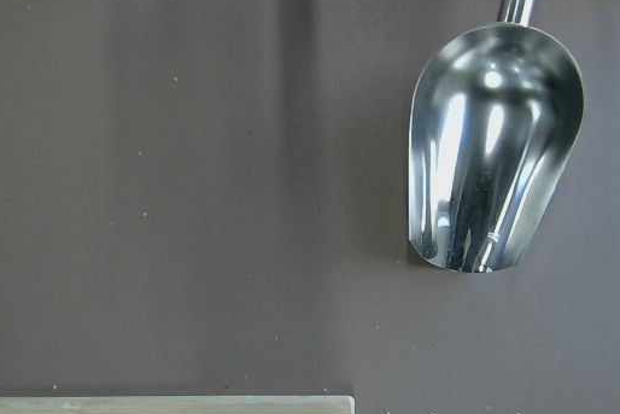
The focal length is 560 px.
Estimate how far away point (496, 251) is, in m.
0.338
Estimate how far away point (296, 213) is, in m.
0.373
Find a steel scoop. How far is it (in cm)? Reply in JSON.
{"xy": [499, 95], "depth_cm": 33.5}
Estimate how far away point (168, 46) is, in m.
0.391
